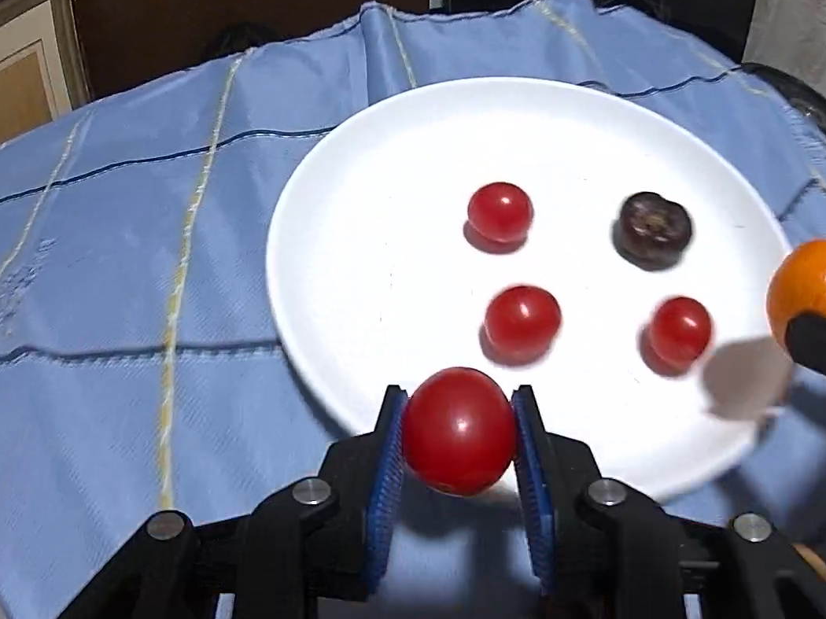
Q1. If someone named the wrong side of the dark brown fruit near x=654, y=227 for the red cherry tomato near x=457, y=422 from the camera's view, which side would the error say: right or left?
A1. right

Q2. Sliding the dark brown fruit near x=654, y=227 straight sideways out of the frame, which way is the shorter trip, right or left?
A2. right

